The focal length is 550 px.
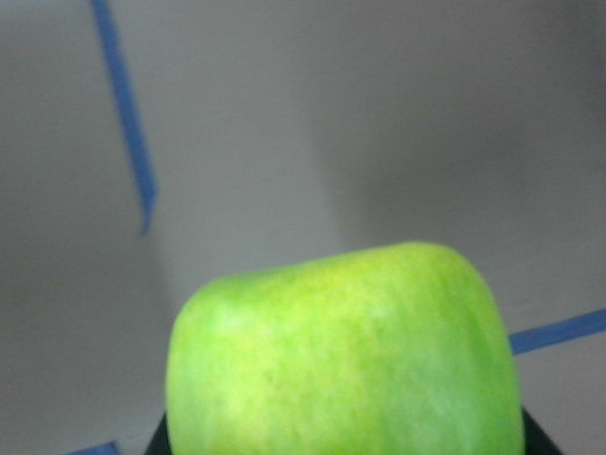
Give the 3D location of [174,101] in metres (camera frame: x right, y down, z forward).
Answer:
(-0.063, -0.061, 0.266)

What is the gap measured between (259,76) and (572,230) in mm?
164

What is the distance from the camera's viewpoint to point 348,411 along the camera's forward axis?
11.1 centimetres

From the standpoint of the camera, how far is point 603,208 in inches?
9.96

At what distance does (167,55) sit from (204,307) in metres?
0.176

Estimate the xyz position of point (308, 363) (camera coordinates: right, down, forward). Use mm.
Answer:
(1, 28, 114)

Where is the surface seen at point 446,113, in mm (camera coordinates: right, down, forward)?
(67, -53, 257)

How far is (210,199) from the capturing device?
0.267 m

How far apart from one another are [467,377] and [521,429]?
0.025m

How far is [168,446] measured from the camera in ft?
0.417

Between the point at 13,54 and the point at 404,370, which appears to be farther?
the point at 13,54

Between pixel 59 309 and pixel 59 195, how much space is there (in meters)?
0.057

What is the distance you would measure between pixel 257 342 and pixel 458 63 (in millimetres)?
190

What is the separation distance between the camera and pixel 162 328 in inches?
10.64

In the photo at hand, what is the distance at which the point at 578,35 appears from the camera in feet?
0.824

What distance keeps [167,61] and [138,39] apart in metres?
0.018

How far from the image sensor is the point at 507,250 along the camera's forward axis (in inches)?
10.11

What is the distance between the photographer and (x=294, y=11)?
26.0cm

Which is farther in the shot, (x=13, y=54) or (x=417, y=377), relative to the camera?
(x=13, y=54)

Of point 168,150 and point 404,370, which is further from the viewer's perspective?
point 168,150

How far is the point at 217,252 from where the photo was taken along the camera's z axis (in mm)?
267
